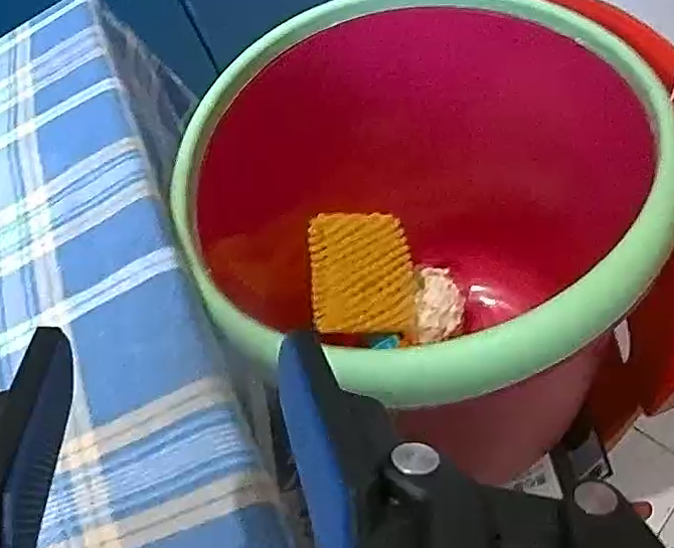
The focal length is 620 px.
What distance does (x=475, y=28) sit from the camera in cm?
33.5

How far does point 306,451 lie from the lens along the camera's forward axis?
3.90 inches

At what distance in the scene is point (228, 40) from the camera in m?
0.967

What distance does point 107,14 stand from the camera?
1.392 feet

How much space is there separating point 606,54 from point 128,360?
0.263m

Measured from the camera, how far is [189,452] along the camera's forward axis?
0.632 ft

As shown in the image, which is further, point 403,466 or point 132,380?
point 132,380

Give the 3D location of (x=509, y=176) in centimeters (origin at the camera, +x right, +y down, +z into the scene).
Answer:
(11.9, -6.2, 40.4)

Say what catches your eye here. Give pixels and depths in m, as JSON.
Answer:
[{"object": "red bin", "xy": [436, 386], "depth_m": 0.199}]

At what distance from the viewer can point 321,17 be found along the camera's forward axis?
1.106 ft

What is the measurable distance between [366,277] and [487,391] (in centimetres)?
23.4

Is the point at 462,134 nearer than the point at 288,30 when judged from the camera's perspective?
No

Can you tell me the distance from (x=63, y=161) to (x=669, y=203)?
28.8cm

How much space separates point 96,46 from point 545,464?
1.394 ft

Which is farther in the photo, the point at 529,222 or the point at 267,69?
the point at 529,222

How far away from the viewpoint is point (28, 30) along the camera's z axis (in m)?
0.421

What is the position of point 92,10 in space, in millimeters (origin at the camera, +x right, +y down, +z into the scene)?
(-180, -200, 409)

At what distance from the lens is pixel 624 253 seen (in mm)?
197
